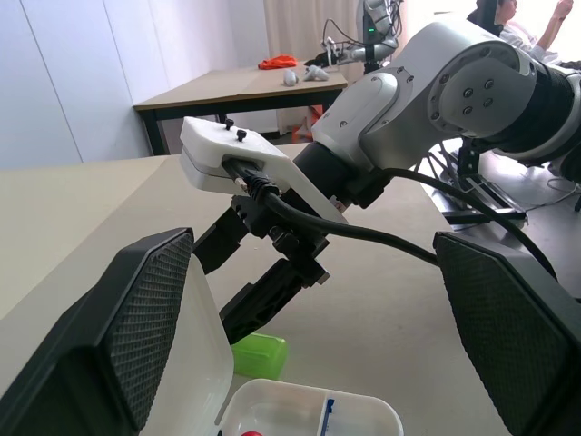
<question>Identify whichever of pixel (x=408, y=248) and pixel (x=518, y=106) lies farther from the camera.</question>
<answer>Pixel (x=518, y=106).</answer>
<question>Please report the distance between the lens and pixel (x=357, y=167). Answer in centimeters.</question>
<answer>20.9 cm.</answer>
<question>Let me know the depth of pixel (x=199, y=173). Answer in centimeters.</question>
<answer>16.7 cm.</answer>
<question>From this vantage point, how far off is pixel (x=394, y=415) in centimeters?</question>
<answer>18.2 cm.</answer>
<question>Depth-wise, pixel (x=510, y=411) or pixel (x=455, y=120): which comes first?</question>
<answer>Pixel (x=510, y=411).</answer>
